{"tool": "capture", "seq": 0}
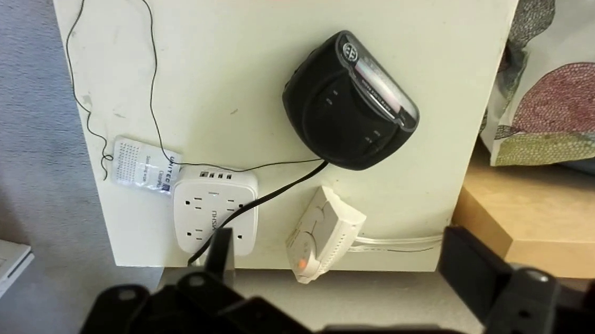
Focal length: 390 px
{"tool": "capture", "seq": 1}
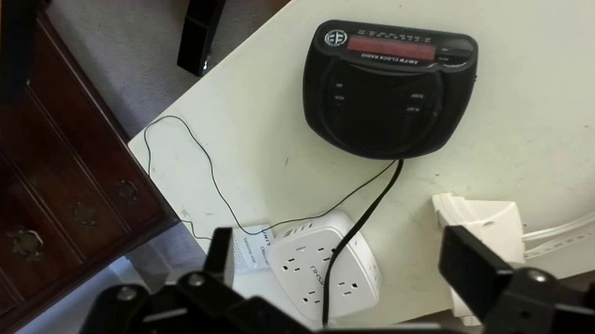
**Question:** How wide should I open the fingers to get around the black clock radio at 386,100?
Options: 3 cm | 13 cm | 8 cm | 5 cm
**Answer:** 13 cm

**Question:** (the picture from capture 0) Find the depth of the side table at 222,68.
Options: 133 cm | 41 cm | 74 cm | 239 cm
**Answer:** 41 cm

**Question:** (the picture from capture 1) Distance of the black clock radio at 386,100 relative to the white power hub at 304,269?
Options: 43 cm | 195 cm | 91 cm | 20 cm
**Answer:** 20 cm

